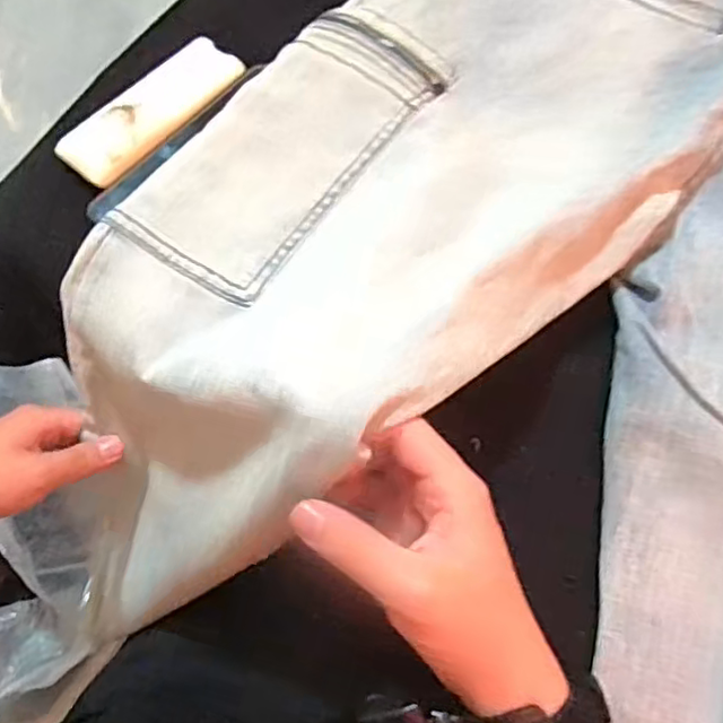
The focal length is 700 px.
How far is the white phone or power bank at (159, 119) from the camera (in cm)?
45.5
